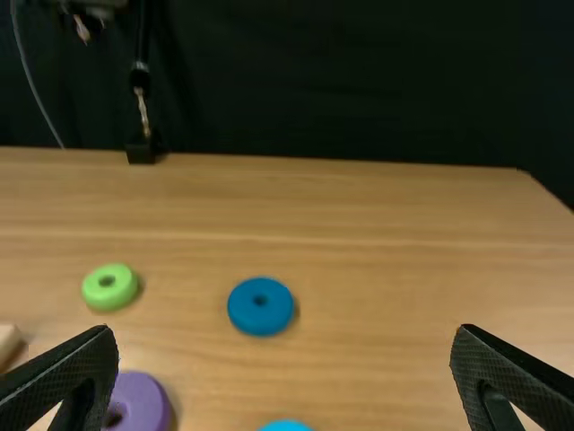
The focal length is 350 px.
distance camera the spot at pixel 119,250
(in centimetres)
about 43.0 centimetres
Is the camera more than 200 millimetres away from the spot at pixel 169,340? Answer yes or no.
yes
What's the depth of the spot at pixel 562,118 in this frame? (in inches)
about 26.4 inches
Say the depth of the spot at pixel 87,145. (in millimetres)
about 765 millimetres
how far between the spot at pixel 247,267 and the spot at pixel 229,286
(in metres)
about 0.037 metres
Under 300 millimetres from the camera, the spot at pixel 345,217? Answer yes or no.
no
